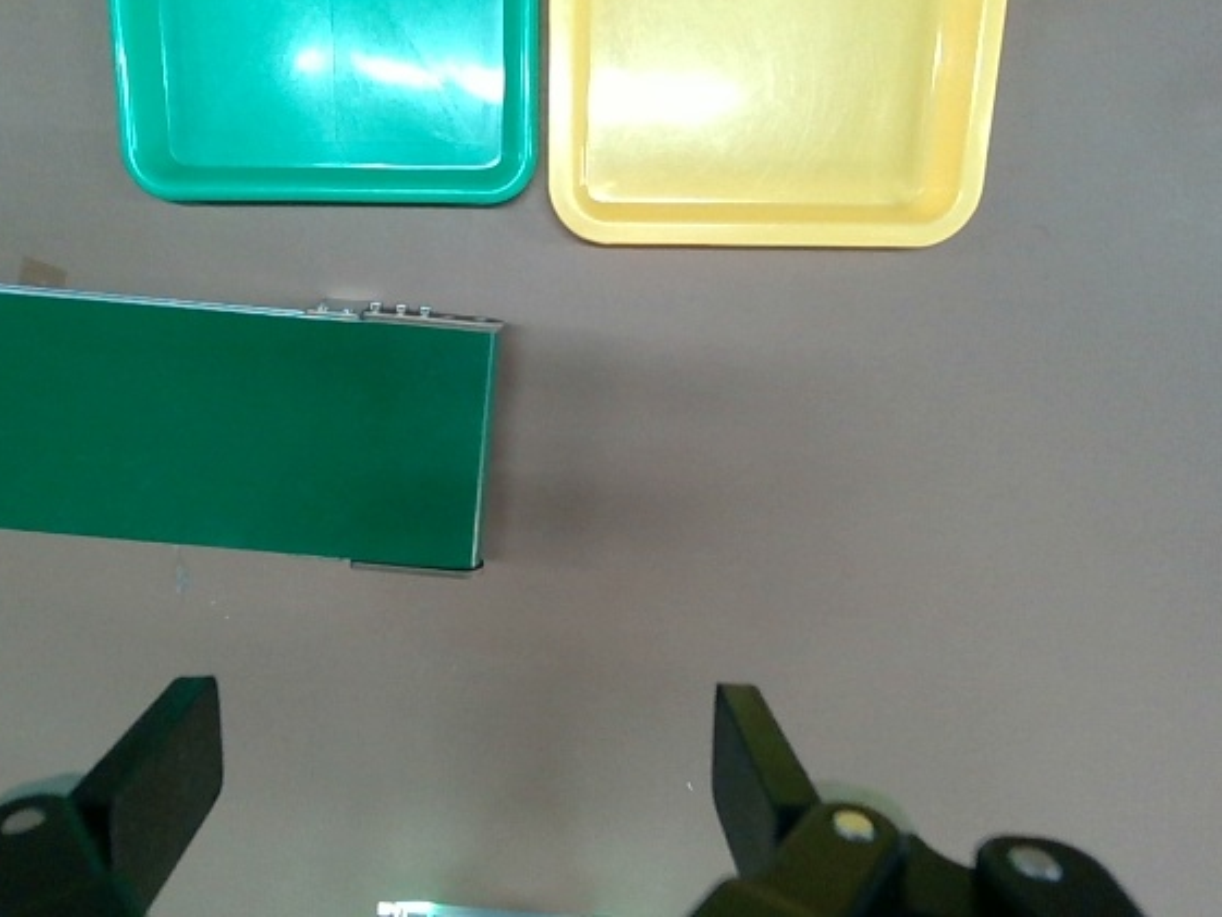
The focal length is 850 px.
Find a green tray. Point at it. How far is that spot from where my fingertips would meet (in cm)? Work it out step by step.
Where the fingertips would meet: pixel (475, 704), depth ≈ 16.4 cm
Green tray: pixel (330, 29), depth ≈ 51.3 cm
Ahead = object depth - fingertip depth = 51.3 - 16.4 = 34.9 cm
Right of the fingertips ≈ -11.2 cm
Down from the fingertips ≈ -28.6 cm
Distance = sqrt(ahead^2 + right^2 + down^2) = sqrt(34.9^2 + (-11.2)^2 + (-28.6)^2) = 46.5 cm
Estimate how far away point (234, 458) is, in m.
0.503
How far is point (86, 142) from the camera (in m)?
0.532
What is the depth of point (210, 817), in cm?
64.9
